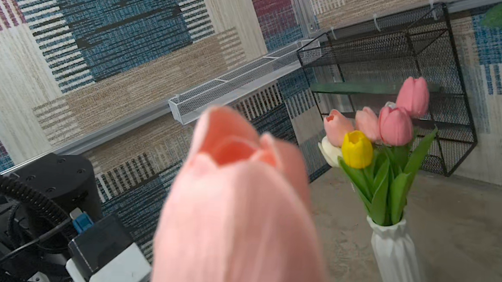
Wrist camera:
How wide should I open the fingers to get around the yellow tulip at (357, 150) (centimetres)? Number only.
3.4

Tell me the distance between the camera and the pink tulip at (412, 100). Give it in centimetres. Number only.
34.7

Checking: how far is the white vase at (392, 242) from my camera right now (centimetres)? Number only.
39.2

